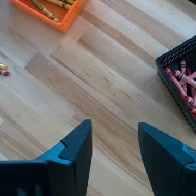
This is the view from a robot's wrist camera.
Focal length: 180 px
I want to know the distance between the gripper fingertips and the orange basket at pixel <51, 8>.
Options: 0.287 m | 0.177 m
0.287 m
